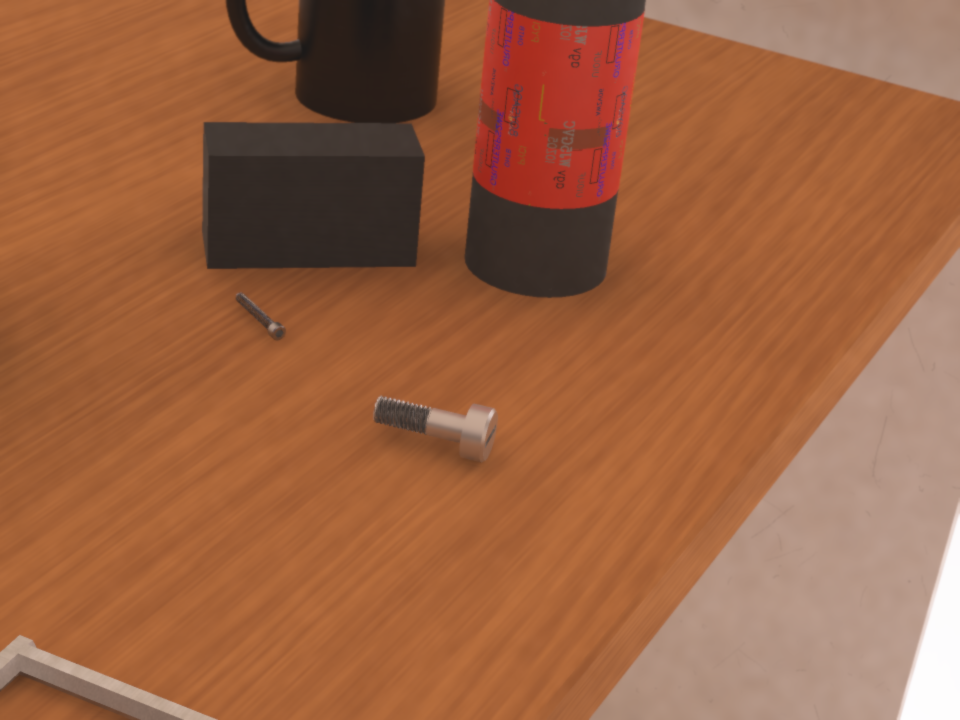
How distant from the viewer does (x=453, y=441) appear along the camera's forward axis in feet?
1.930

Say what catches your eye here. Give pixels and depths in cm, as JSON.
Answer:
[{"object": "bolt", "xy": [443, 424], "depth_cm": 58.5}]

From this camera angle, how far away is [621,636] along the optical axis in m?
0.526

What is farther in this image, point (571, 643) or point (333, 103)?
point (333, 103)

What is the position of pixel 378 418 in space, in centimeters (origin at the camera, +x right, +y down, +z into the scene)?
(-3.5, 2.0, 59.2)

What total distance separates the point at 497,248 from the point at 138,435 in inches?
7.02

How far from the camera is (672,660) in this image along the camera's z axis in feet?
4.138

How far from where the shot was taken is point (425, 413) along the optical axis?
58.9 centimetres

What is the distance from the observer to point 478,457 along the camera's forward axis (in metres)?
0.582

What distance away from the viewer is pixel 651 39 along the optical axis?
38.49 inches

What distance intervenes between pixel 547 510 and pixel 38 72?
0.419 meters

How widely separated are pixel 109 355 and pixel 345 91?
24.7 centimetres

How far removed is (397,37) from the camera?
32.10 inches

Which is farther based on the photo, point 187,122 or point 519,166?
point 187,122

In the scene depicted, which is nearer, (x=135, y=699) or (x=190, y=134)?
(x=135, y=699)

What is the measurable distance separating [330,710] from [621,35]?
29.5 centimetres

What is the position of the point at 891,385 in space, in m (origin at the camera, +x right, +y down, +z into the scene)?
(0.259, 0.016, 1.081)

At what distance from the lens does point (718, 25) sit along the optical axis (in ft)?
3.412
